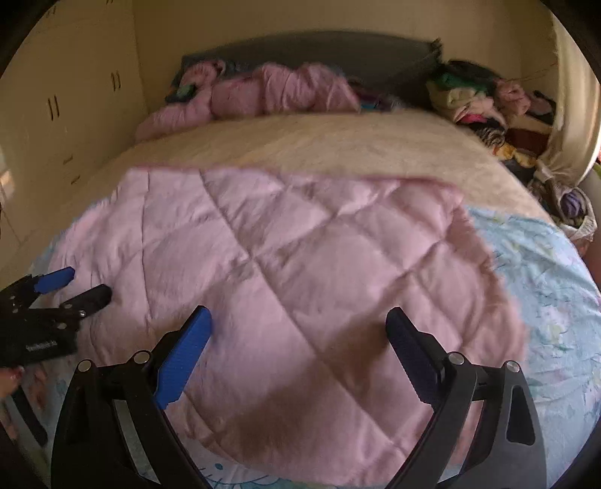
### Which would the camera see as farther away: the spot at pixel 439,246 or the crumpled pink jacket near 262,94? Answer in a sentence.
The crumpled pink jacket near 262,94, it's more distant.

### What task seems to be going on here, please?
Handling or folding laundry

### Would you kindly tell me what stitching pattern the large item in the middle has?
Diagonal, diamond-like quilting

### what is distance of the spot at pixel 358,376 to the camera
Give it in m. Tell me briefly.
0.105 meters, roughly.

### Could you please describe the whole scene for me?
A robot's gripper is held over a bed in a room, with a pale pink padded item spread out in front of it and another robot arm at the left. More clothes and fabric are piled towards the back of the bed and at the right. Pale cupboards stand on the left, and a light curtain hangs on the right.

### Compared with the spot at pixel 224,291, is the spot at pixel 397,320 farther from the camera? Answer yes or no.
no

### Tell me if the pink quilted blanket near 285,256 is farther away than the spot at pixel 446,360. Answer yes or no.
yes

